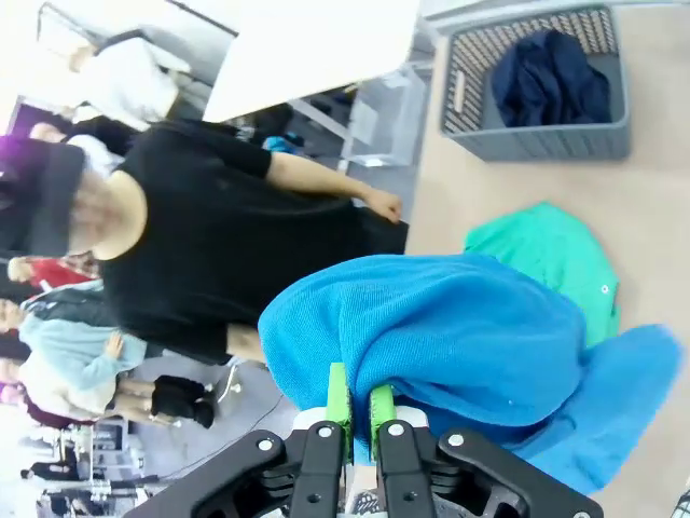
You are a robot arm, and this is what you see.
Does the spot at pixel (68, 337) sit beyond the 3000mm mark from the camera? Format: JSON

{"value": false}

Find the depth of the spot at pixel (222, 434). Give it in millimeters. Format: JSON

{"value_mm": 2637}

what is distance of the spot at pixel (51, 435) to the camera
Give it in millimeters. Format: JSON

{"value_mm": 3514}

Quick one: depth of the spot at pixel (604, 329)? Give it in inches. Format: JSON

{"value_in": 17.4}

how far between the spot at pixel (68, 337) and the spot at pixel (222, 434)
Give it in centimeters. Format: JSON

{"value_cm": 157.7}

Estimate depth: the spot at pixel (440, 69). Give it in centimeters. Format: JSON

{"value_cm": 75.5}

